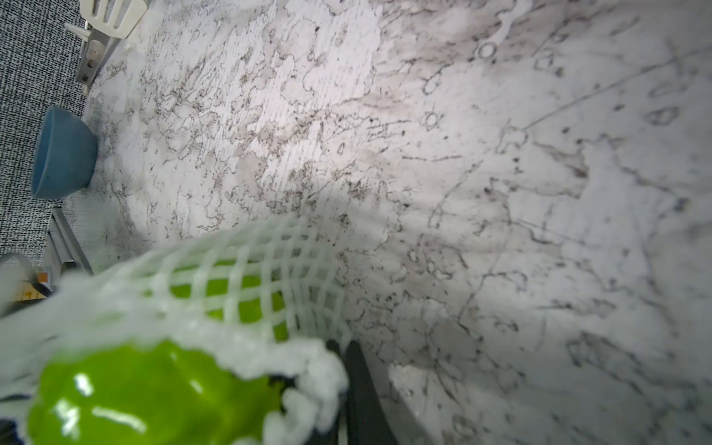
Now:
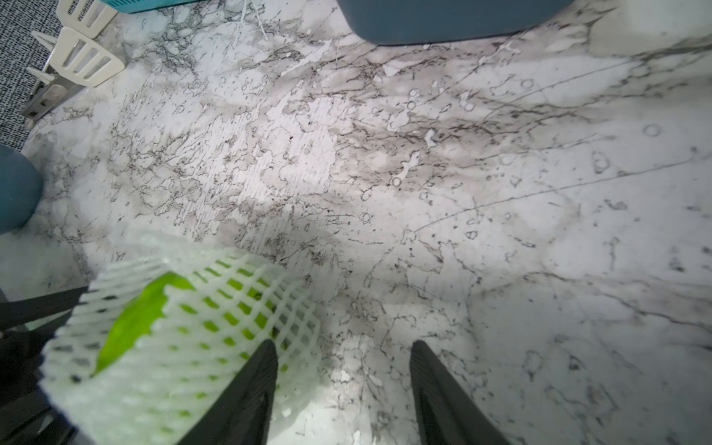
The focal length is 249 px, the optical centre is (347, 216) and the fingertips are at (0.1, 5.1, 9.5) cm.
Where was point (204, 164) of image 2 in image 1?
[221, 92]
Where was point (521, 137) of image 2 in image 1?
out of view
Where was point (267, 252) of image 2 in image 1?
[292, 188]
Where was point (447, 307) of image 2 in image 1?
[597, 257]
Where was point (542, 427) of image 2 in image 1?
out of view
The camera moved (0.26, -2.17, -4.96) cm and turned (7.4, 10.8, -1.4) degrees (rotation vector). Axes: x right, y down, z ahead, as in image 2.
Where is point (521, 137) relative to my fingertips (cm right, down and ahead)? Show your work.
Match in image 1: out of view, so can't triangulate
Depth by eye ≈ 13.1 cm
Right of the camera ≈ 9.2 cm
Down from the camera ≈ -3.8 cm
Offset = (right, down, depth) - fingertips = (9.2, -3.8, 13.1) - (0.1, 5.1, 9.5) = (9.1, -8.9, 3.6) cm
Is that point where the fingertips would close? no
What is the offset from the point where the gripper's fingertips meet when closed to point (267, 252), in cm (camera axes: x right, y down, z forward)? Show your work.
Match in image 1: (292, 188)
Lens distortion: small, but non-square pixels can throw off triangulation
Depth by eye ≈ 17.4 cm
Right of the camera = (x - centre x) * depth / focal length = (267 - 347) * 17.4 / 249 = -5.6 cm
Down from the camera = (y - centre y) * depth / focal length = (252 - 216) * 17.4 / 249 = 2.5 cm
Offset = (right, down, depth) - fingertips = (-5.6, 2.5, 17.4) - (0.1, 5.1, 9.5) = (-5.7, -2.6, 7.9) cm
Is that point where the fingertips would close? no
